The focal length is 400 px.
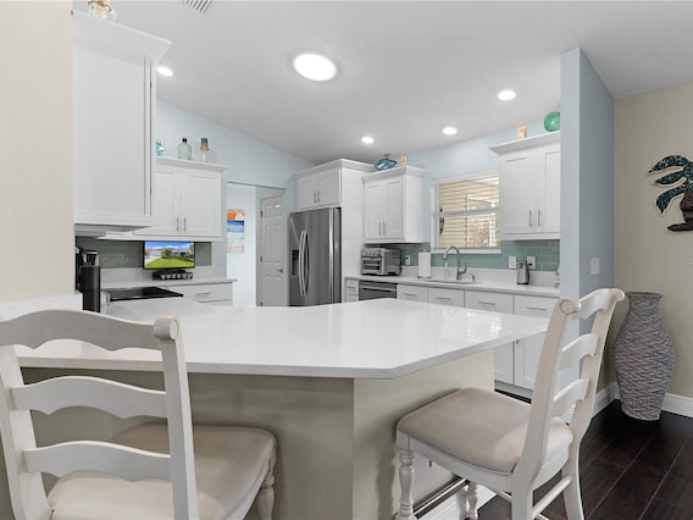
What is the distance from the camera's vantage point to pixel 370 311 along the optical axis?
185cm

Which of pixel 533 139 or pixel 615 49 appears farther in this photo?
pixel 533 139

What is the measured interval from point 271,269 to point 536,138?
3.98 meters

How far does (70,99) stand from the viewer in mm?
1520

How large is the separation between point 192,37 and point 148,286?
2281 millimetres

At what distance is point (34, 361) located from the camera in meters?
1.08

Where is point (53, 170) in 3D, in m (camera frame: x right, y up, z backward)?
(-1.07, 0.33, -1.45)

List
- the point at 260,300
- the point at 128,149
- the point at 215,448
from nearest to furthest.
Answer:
the point at 215,448
the point at 128,149
the point at 260,300

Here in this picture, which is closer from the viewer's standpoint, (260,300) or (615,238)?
(615,238)

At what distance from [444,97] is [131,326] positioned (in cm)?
362

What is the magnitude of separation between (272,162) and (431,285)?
9.57 feet

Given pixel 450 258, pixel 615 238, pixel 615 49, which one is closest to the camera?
pixel 615 49

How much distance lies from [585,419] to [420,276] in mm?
3406

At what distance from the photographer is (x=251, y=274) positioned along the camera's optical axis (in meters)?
7.83

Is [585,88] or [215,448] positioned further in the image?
[585,88]

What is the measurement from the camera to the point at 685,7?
2.32m

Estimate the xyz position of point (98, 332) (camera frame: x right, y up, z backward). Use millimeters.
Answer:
(-446, -130, -716)

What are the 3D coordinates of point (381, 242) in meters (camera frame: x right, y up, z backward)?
(0.43, 0.22, -4.97)

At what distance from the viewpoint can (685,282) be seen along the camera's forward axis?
3.04 meters

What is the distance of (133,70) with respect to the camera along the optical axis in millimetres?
1788

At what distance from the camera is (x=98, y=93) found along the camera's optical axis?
1.70m

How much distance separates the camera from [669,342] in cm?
292

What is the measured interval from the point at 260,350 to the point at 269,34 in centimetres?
290
